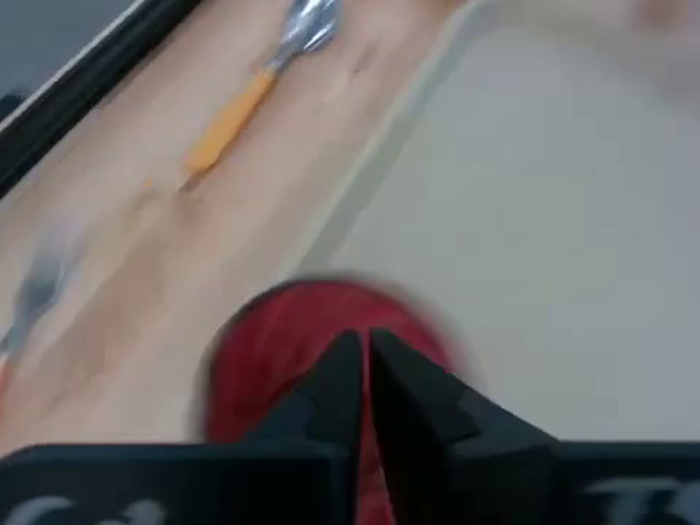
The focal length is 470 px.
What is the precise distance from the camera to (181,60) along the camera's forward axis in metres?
0.357

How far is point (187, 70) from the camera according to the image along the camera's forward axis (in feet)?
1.161

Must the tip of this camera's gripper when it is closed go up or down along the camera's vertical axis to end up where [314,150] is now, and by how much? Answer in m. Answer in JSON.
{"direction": "up", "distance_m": 0.099}

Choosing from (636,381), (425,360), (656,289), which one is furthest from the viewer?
(656,289)

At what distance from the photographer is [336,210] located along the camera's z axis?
30.6cm

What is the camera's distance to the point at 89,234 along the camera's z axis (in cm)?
28.8

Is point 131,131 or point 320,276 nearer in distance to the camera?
point 320,276

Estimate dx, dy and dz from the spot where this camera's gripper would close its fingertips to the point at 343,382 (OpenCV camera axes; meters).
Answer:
(-0.004, -0.001, -0.033)

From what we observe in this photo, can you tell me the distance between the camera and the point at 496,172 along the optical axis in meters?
0.342

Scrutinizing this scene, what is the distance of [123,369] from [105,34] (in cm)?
25.6

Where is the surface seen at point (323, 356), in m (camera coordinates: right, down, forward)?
(-0.005, 0.018, 0.089)

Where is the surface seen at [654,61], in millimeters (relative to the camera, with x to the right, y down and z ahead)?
(242, -160, 393)

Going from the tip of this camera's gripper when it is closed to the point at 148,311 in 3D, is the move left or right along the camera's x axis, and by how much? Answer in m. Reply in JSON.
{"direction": "left", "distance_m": 0.122}

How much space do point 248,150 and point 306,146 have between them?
4.1 cm

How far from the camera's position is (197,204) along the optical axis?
0.306m

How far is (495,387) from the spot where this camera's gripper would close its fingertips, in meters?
0.186

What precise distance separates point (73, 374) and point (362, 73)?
0.291m

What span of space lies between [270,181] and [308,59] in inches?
4.72

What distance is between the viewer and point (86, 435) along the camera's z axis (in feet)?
0.776

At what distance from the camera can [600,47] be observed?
0.398 meters

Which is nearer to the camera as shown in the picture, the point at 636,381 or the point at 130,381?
the point at 130,381

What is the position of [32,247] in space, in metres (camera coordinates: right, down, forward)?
(-0.197, -0.010, 0.280)

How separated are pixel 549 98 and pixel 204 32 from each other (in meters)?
0.277

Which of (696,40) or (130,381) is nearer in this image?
(130,381)

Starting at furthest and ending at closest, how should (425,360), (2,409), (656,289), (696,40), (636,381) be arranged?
(696,40), (656,289), (636,381), (2,409), (425,360)

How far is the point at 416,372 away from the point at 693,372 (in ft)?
0.928

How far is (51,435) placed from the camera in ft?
0.769
